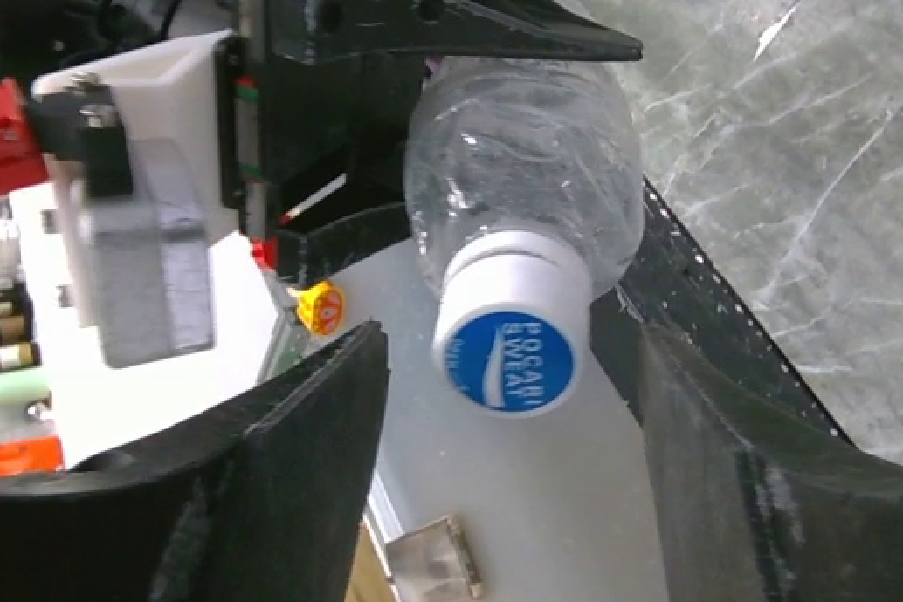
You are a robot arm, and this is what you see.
In a smallest-to-largest lineup, would putting the bottle @ 521,163 before the white cap @ 517,290 be a mistake?
yes
If someone assumed the bottle @ 521,163 was exactly as large as the white cap @ 517,290, would they underestimate or overestimate the size of the bottle @ 521,163?
underestimate
